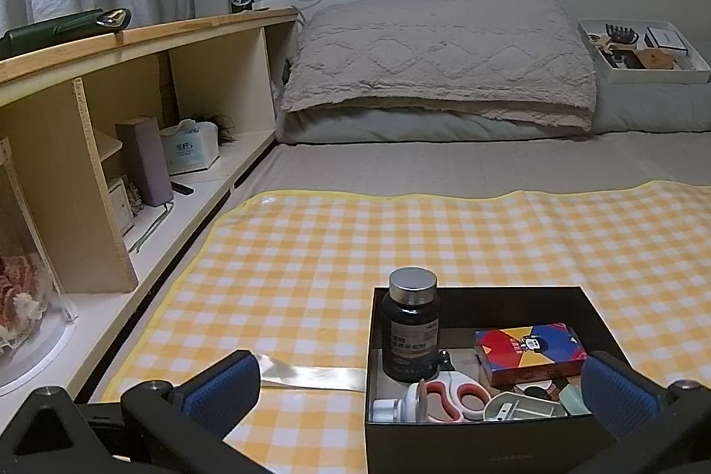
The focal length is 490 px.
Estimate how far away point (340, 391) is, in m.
0.413
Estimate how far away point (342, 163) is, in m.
0.975
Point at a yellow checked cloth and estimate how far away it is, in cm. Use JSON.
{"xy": [695, 276], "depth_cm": 56.9}
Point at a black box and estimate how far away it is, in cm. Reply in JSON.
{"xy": [405, 452], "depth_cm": 30.3}
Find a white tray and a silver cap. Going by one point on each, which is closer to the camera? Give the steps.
White tray: pixel (593, 25), depth ≈ 128.0 cm
Silver cap: pixel (412, 284), depth ≈ 40.4 cm
Depths: 40.4 < 128.0
Closer to the camera: silver cap
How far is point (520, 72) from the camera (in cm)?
103.9
